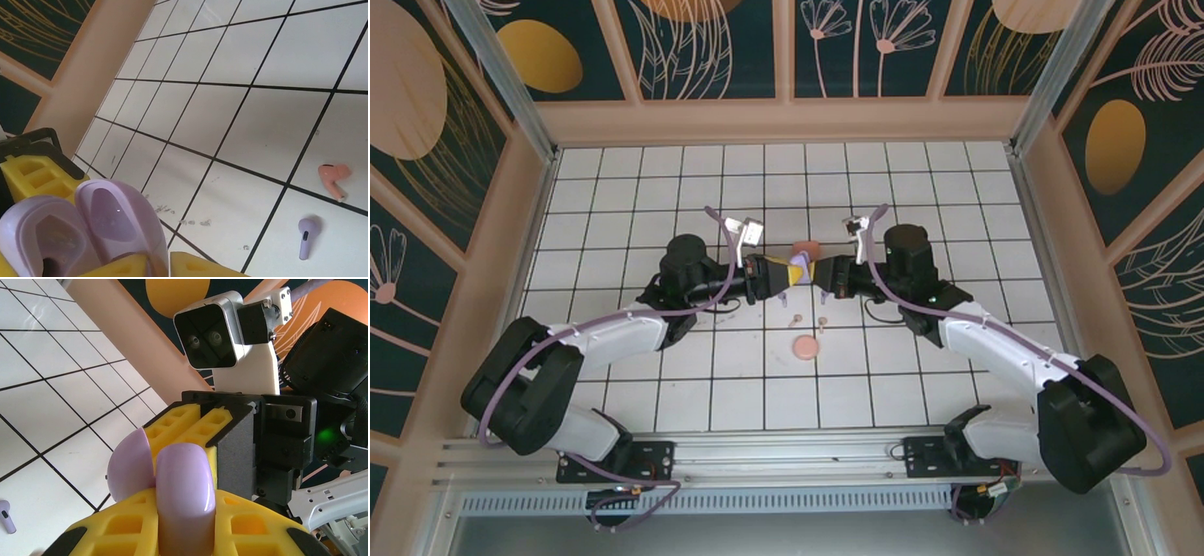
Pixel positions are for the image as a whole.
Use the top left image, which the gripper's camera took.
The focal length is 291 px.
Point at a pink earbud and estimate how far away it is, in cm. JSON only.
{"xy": [333, 178], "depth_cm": 23.5}
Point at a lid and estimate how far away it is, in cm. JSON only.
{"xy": [118, 216], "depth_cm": 9.1}
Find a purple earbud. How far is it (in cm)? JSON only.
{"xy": [306, 236], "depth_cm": 22.7}
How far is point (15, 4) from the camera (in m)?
0.61
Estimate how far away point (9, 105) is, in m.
0.65
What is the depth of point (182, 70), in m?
0.48
